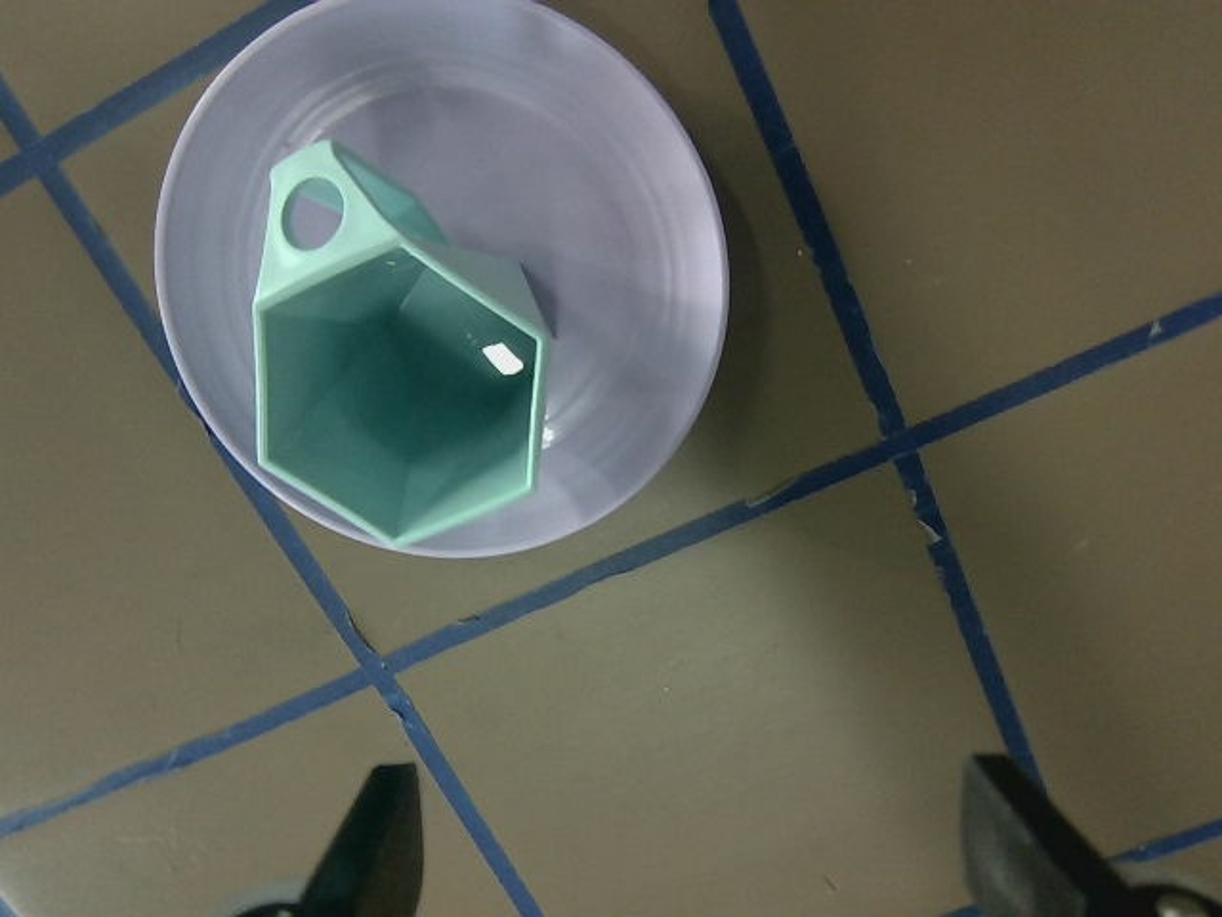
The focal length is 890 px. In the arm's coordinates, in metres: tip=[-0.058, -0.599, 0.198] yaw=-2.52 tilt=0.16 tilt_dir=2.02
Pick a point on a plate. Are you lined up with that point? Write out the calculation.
Plate: pixel (545, 153)
Spot straight below the gripper: (662, 471)
Offset right in the image ~ -0.040 m
Offset up in the image ~ 0.122 m
Image right, in the arm's axes = (cos(yaw), sin(yaw)) = (cos(-2.52), sin(-2.52)) = (-0.813, -0.582)
Image up, in the arm's axes = (-sin(yaw), cos(yaw)) = (0.582, -0.813)
Move = offset right * image right + offset up * image up = -0.040 * (-0.813, -0.582) + 0.122 * (0.582, -0.813) = (0.104, -0.076) m
Target = tip + move = (-0.058, -0.599) + (0.104, -0.076) = (0.046, -0.675) m
Length of the move = sqrt(0.104**2 + (-0.076)**2) = 0.129 m
Lined up (within 0.02 m)? 0.129 >= 0.02, so no
